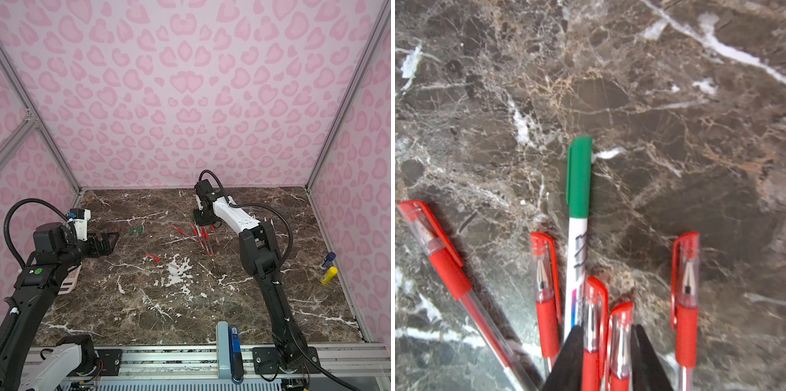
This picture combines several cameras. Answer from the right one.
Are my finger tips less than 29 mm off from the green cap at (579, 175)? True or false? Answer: False.
